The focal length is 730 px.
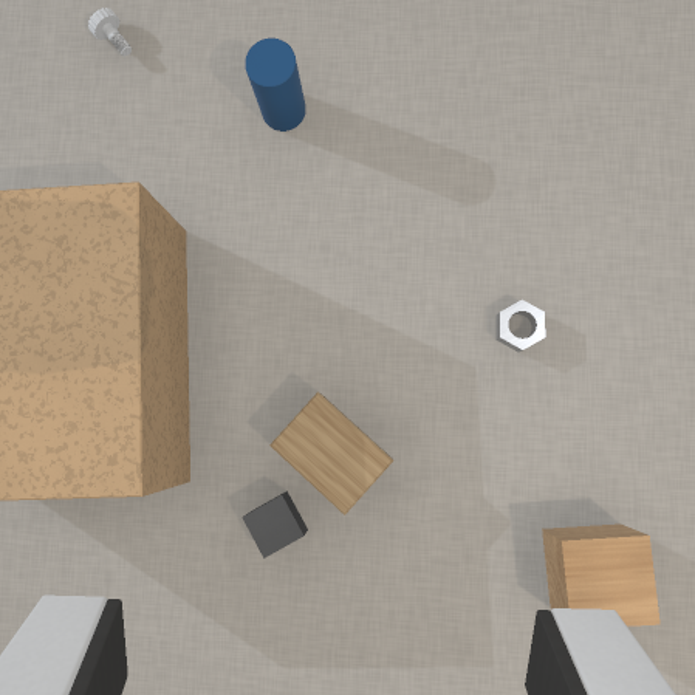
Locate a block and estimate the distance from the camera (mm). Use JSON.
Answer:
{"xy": [332, 452], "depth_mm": 401}

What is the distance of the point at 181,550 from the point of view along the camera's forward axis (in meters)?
0.434

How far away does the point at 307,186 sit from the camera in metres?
0.455

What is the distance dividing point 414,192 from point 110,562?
0.957ft

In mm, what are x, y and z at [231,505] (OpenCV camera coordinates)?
(-70, 95, 436)

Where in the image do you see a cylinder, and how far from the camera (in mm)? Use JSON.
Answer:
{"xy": [276, 84], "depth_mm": 398}

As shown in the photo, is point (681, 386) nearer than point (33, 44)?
Yes

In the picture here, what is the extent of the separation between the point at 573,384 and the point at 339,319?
0.471 feet

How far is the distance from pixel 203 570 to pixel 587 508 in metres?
0.228

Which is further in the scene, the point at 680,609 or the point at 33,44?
the point at 33,44

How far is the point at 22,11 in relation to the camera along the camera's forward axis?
47.5 centimetres

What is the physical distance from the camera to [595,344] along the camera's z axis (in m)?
0.439

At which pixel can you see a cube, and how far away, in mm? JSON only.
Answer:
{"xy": [602, 571], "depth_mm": 382}

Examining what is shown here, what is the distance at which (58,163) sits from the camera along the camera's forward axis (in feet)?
1.518

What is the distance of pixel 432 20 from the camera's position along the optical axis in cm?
46.4

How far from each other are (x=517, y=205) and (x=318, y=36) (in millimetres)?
166

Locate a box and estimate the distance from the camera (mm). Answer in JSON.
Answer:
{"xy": [56, 345], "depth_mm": 353}

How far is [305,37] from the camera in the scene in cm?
46.6

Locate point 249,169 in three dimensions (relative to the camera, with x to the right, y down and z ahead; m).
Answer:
(-0.062, -0.112, 0.458)

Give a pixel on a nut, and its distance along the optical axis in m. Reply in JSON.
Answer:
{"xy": [534, 319], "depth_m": 0.430}

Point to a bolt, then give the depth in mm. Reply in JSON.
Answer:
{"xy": [107, 28], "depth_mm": 457}

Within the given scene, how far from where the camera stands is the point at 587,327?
440 millimetres
